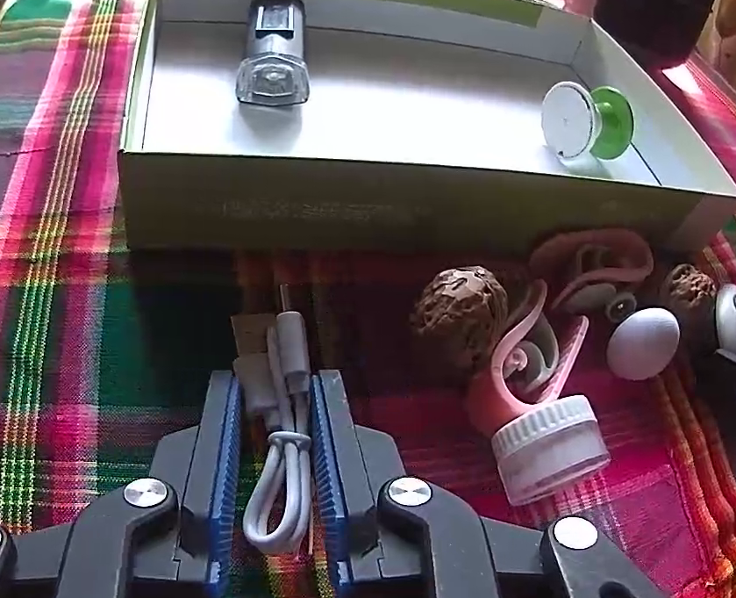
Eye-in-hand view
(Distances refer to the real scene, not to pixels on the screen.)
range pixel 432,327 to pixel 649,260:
9.9 centimeters.
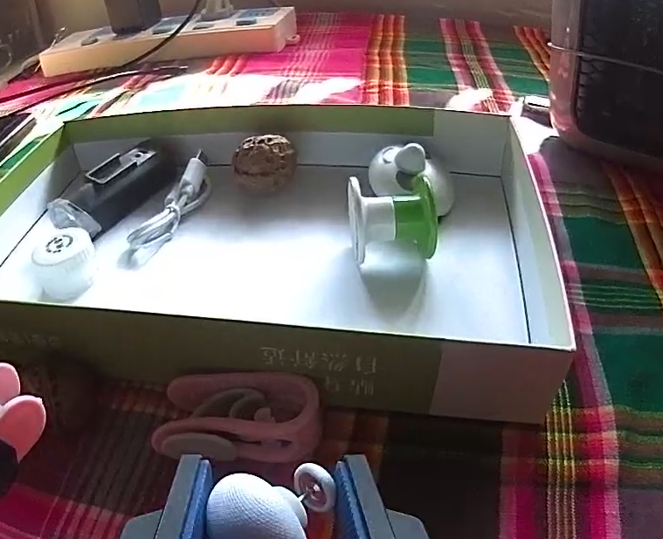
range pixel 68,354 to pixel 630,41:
29.0 centimeters.
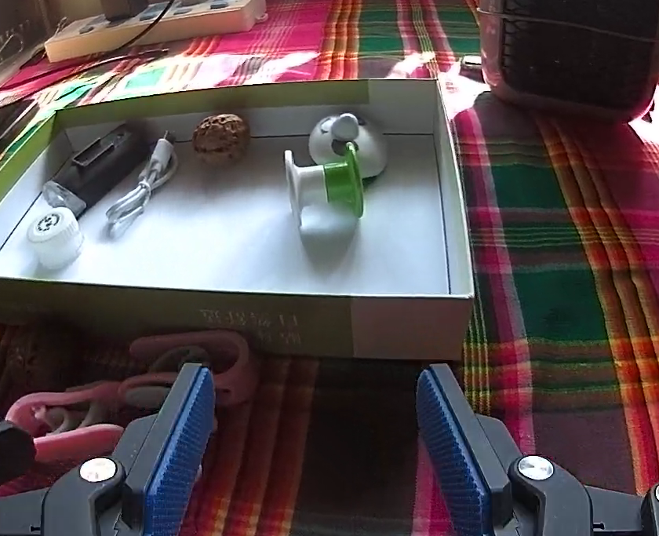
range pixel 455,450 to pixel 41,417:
13.9 centimeters.
